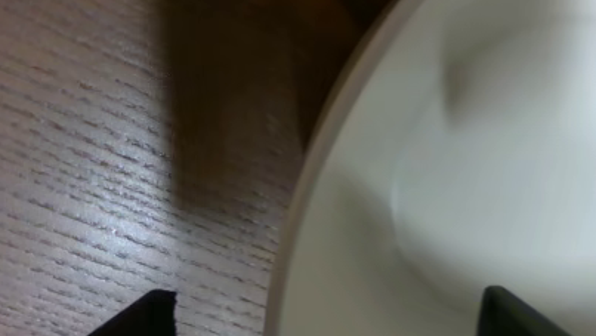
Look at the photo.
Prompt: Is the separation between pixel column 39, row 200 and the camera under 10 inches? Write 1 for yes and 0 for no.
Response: 1

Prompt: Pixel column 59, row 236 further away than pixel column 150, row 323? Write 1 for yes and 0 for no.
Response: 1

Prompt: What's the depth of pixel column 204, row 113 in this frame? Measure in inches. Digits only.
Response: 4.9

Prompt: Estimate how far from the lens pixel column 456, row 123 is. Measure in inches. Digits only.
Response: 5.1

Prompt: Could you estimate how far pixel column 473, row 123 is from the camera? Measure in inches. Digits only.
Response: 5.1

